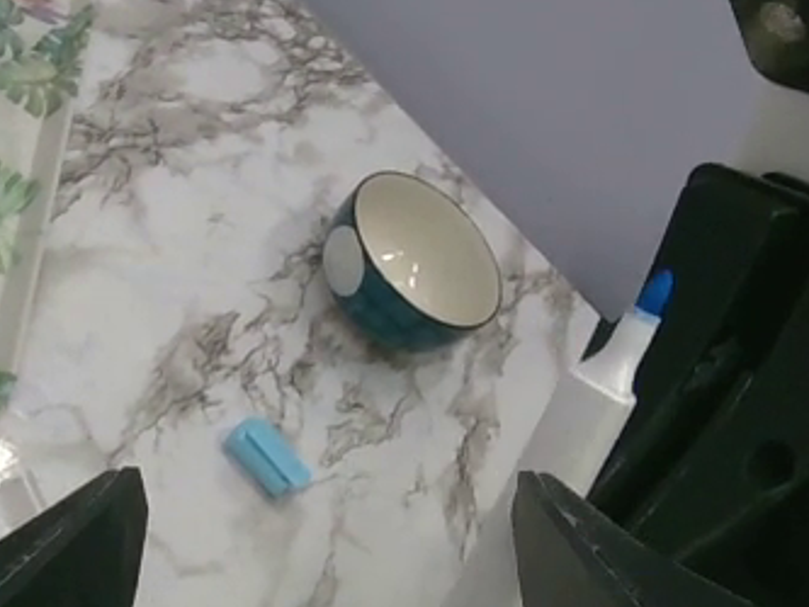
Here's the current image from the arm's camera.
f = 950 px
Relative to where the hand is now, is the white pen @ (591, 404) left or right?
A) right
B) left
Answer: A)
